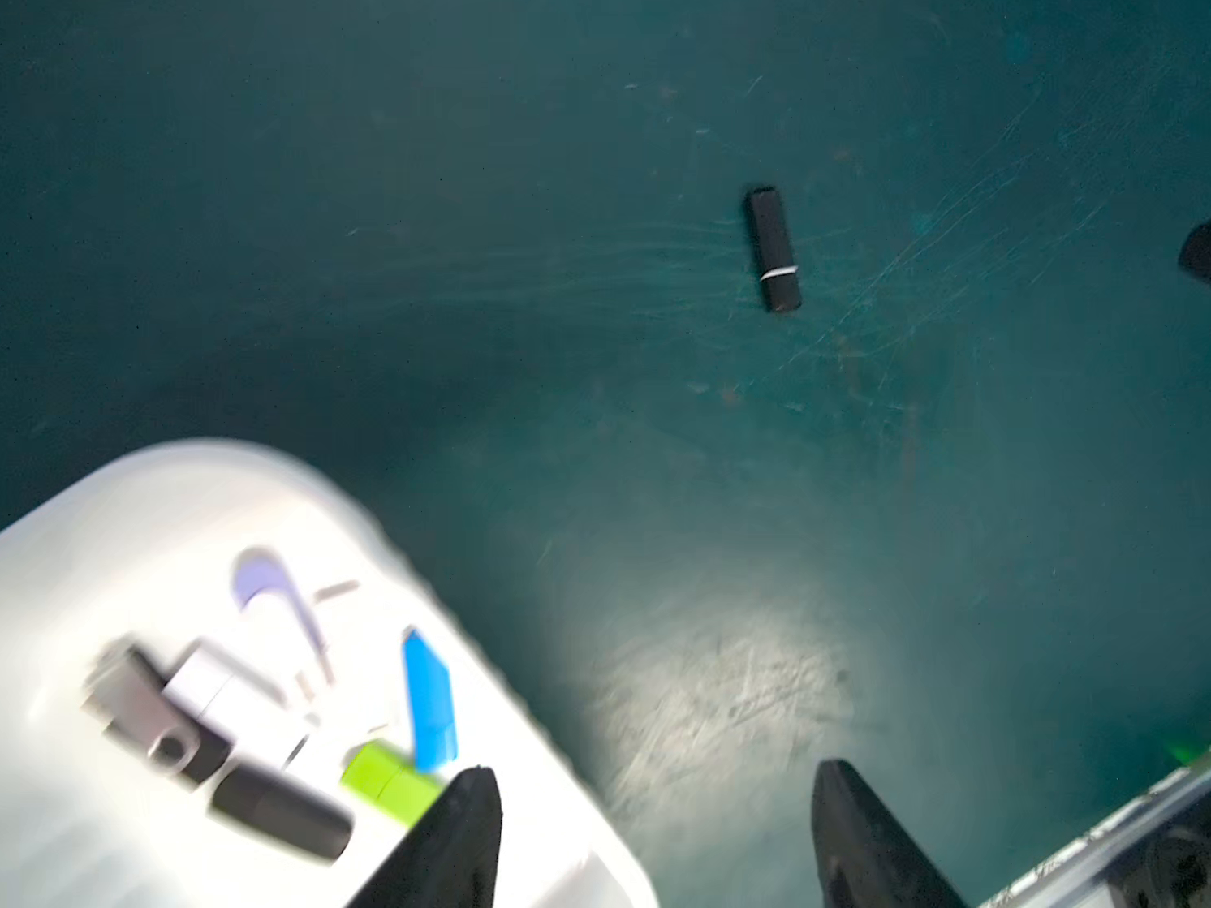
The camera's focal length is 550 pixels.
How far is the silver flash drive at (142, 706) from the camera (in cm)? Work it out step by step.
Physical size ~ 4.9 cm
Opposite edges: (98, 662), (193, 757)
Size in the image = sqrt((193 - 98)**2 + (757 - 662)**2) = 134 px
Distance from the camera = focal length * physical size / size in the image = 550 * 4.9 / 134 = 20.1 cm
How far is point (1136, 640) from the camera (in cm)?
31.4
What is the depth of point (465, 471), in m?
0.24
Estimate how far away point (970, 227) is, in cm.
29.4
